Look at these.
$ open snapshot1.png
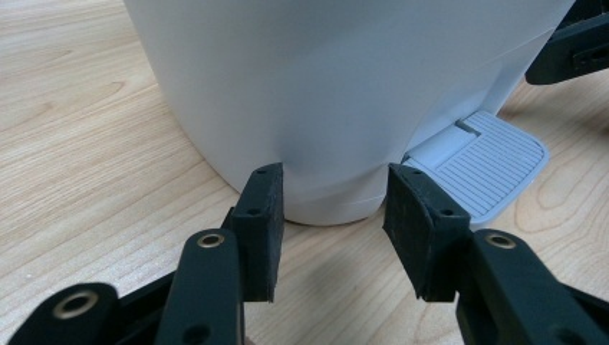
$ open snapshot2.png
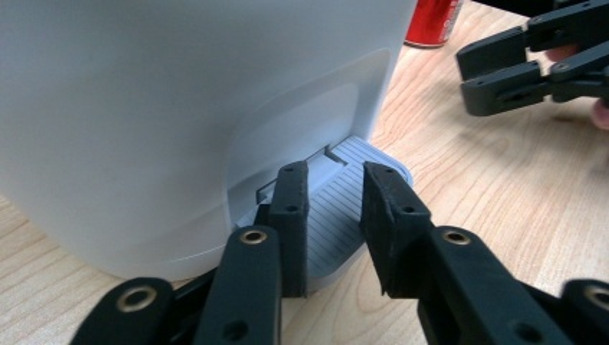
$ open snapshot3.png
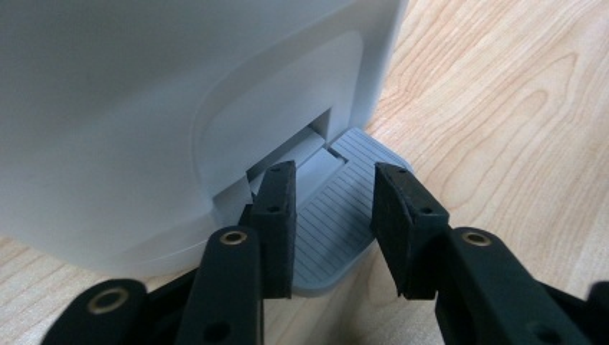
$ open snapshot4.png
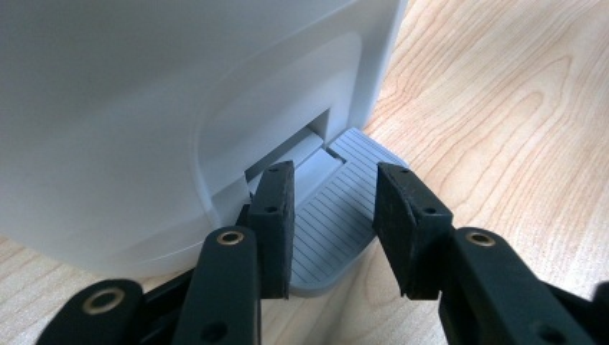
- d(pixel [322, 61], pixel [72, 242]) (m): 0.100
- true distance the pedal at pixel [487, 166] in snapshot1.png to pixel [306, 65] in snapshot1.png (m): 0.121
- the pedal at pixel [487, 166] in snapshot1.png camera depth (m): 0.168
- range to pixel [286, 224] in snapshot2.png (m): 0.077
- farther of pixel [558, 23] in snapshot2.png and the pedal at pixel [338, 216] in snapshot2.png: pixel [558, 23] in snapshot2.png
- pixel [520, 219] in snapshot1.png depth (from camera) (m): 0.207
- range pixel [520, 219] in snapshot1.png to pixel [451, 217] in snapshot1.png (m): 0.174
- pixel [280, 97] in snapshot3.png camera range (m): 0.115
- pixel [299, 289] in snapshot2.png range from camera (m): 0.081
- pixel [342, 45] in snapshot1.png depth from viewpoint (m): 0.101
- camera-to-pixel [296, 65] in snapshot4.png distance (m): 0.112
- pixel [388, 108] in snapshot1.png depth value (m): 0.124
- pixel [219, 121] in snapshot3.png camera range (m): 0.100
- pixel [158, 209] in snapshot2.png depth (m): 0.110
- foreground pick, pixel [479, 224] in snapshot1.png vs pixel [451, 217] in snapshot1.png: pixel [451, 217] in snapshot1.png
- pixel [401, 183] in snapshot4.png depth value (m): 0.095
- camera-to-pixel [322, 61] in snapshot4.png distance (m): 0.121
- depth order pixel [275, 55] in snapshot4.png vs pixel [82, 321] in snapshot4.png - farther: pixel [275, 55] in snapshot4.png
